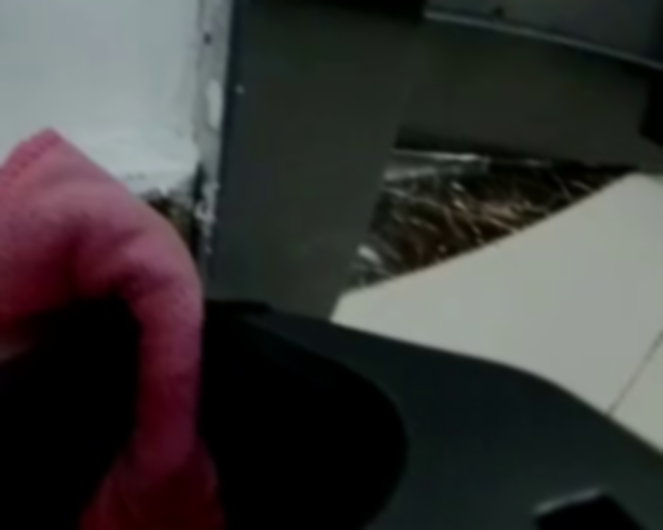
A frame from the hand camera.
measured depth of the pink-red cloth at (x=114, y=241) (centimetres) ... 9
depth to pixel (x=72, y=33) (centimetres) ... 8
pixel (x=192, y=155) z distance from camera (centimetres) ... 13
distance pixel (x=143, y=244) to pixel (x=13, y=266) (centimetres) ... 4
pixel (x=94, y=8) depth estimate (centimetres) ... 8
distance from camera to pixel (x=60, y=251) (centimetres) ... 8
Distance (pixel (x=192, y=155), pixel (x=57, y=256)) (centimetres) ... 6
